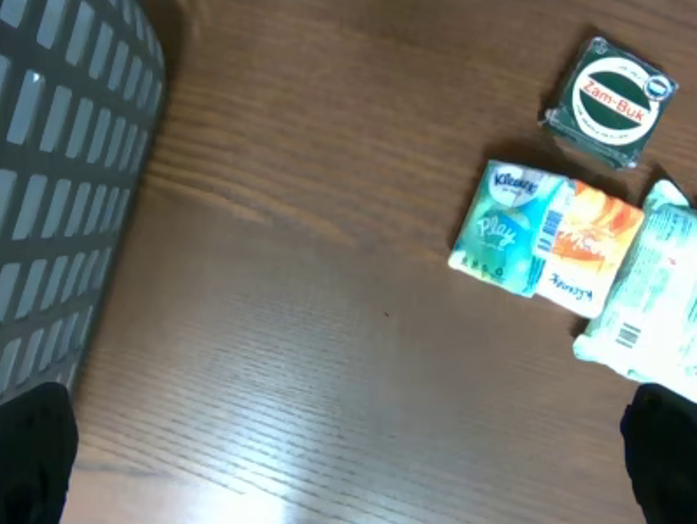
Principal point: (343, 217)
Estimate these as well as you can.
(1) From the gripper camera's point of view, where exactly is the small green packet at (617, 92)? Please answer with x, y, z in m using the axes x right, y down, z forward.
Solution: (0.173, -0.078, 0.358)
